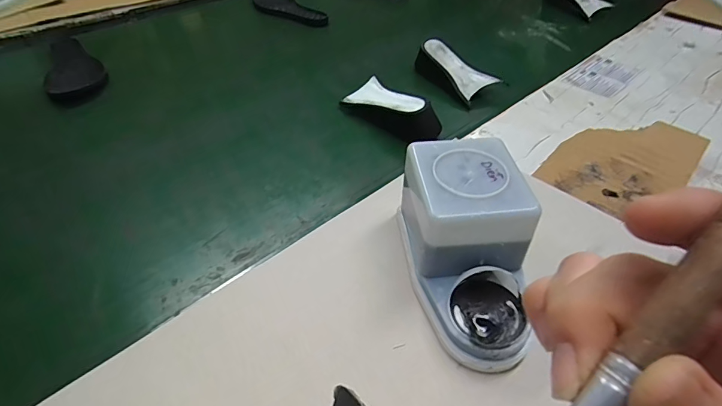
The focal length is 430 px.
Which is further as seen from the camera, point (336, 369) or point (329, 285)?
point (329, 285)

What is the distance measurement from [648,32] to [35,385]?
43.66 inches

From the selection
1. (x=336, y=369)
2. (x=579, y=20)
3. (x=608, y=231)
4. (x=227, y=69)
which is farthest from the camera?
(x=579, y=20)

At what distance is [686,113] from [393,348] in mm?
612

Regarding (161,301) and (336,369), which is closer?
(336,369)

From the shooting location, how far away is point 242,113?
66.6cm

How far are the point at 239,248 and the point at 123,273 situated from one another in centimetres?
11.7

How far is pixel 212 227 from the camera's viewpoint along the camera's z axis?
483 millimetres

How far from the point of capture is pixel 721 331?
123 millimetres

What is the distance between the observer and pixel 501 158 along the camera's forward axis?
15.40 inches

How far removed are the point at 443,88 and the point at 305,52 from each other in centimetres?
30.0

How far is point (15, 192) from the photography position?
0.53 meters

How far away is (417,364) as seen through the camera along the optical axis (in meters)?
0.35

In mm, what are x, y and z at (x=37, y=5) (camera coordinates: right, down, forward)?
(-667, -406, 876)

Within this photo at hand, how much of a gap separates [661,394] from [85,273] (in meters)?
0.49

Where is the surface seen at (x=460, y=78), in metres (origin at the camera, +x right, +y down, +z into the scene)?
(0.163, -0.205, 0.701)

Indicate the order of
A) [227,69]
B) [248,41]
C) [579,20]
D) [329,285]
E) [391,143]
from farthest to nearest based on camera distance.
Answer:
1. [579,20]
2. [248,41]
3. [227,69]
4. [391,143]
5. [329,285]

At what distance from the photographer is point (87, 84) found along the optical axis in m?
0.70

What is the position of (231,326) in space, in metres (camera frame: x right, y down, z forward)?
(-0.114, 0.109, 0.376)

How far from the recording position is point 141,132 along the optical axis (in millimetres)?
624

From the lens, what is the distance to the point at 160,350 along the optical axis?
35.4 cm

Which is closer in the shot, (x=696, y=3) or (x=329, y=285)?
(x=329, y=285)

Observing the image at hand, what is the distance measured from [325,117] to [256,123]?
10.5 cm
